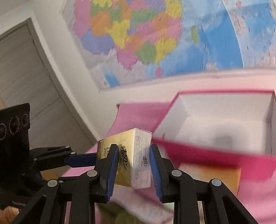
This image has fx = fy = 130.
Is the glossy rectangular tissue pack at pixel 131,161 located more distant from the camera compared to point 231,89? Format: JSON -> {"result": false}
Find the depth of point 182,110. (in centimetres) Format: JSON -> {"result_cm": 40.5}
Taking point 33,181 as the reference, how far behind it is point 24,92 in depth in centimetres? Format: JSON -> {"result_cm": 89.0}
From point 33,181, how far is the glossy rectangular tissue pack at pixel 131,161 in centimetres? Format: JSON -> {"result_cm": 11.3}
